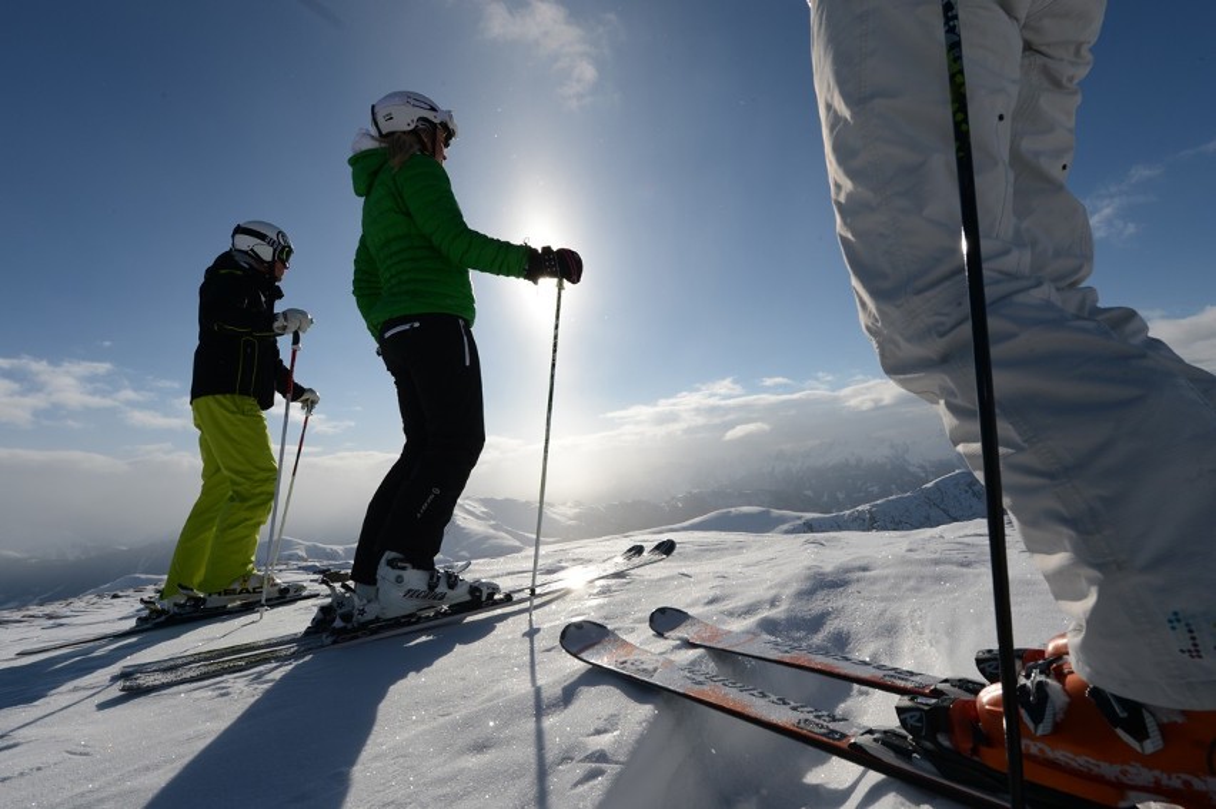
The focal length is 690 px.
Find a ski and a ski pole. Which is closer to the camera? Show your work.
Ski: at (374, 629), depth ≈ 205.8 cm
Ski pole: at (545, 450), depth ≈ 245.2 cm
Compare the depths: 205.8 < 245.2
Answer: ski
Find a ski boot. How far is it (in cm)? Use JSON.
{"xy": [424, 588], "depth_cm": 216.7}
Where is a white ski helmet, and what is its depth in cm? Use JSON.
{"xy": [410, 114], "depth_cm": 228.0}
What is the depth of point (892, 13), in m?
1.134
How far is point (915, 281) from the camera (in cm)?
109.4
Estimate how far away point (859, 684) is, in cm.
131.1
